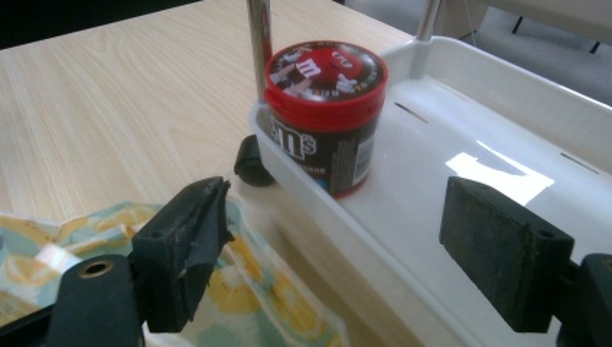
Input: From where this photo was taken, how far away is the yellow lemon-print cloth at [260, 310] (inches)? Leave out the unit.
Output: 6.6
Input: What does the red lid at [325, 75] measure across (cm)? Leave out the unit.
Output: 5.7
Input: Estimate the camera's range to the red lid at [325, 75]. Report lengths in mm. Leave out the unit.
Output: 157
